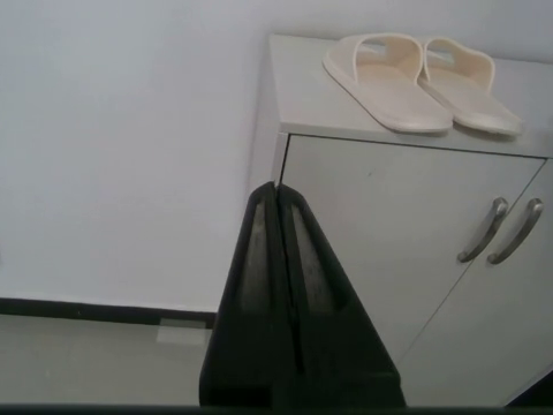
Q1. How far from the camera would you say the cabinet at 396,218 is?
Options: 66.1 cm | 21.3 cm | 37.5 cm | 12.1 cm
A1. 37.5 cm

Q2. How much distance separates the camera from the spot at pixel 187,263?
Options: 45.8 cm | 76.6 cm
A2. 76.6 cm

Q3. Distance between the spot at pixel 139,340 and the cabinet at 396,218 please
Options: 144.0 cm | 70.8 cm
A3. 70.8 cm

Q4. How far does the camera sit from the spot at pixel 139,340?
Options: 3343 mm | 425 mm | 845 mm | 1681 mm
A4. 845 mm

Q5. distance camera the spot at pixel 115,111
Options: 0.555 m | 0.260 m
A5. 0.555 m

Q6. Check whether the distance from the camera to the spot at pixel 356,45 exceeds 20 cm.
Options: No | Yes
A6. Yes

